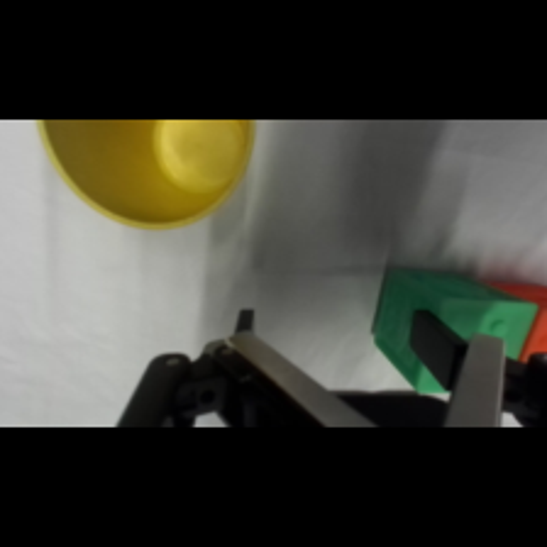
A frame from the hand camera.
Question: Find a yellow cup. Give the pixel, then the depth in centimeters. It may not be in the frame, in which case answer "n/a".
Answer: (152,164), 17.6 cm

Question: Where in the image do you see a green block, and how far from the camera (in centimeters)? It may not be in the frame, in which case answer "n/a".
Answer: (457,321), 14.6 cm

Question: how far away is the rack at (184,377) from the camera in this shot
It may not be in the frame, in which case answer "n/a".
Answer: n/a

